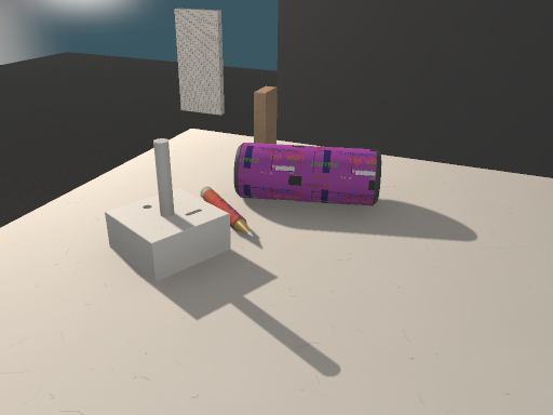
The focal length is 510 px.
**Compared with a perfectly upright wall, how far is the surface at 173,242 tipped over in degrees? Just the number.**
1

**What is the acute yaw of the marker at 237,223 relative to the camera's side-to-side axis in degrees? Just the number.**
61

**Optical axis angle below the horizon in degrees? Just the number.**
26

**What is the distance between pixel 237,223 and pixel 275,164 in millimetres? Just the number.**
70

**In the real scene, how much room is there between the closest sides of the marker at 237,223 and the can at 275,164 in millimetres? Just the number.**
16

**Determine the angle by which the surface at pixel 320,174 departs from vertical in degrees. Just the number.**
22

